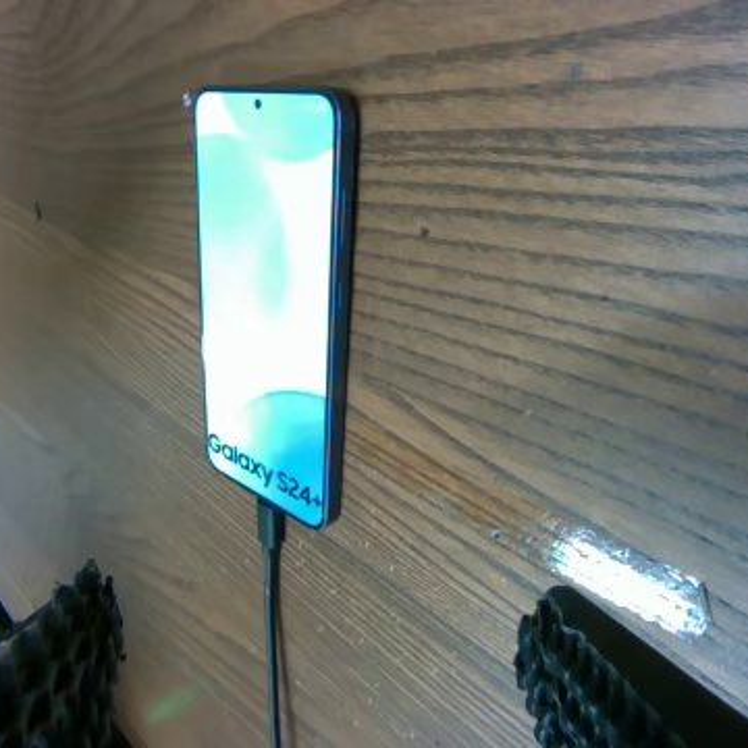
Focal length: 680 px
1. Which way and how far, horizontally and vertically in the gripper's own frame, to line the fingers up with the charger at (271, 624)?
left: 3.3 centimetres / down: 16.0 centimetres
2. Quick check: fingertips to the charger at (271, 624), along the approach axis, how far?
15.7 centimetres
